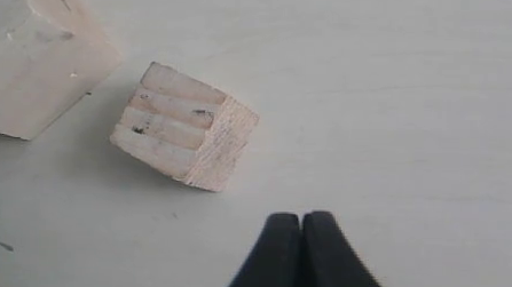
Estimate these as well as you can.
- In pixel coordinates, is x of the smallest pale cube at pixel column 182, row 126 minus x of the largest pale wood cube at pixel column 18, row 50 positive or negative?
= positive
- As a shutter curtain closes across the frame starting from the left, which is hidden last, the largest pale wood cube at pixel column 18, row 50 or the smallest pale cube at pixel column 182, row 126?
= the smallest pale cube
